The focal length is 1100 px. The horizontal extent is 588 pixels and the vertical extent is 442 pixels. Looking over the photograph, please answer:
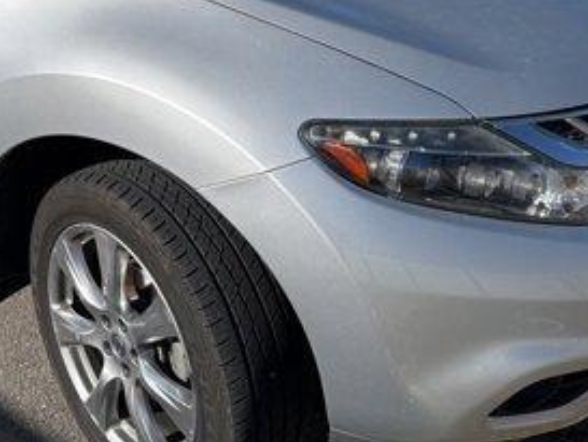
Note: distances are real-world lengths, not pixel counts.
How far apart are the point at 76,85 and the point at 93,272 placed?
0.49 m

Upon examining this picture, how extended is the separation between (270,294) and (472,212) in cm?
42

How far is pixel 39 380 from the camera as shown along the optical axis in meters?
3.06

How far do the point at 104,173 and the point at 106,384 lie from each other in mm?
562

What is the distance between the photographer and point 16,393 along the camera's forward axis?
9.85 feet

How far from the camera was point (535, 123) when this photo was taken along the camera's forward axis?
2.18 metres

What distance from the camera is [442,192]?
2110 millimetres

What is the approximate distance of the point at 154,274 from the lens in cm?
229

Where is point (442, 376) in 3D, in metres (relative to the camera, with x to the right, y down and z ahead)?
(0.28, 0.29, 2.15)

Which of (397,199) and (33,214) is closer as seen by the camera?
(397,199)

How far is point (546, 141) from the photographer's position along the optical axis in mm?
2168

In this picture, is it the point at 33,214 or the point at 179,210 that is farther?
the point at 33,214

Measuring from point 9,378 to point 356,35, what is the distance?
1.49 metres

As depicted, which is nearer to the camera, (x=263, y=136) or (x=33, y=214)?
(x=263, y=136)

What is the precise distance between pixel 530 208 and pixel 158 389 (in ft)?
2.99

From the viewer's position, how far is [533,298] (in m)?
2.09

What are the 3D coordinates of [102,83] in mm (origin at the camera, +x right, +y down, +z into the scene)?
(-402, -289, 2269)

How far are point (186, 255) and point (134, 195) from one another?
0.18m

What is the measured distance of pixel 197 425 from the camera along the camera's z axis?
7.79 feet

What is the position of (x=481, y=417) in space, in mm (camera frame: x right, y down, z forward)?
(353, 371, 2193)

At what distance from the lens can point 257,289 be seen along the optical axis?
7.17ft
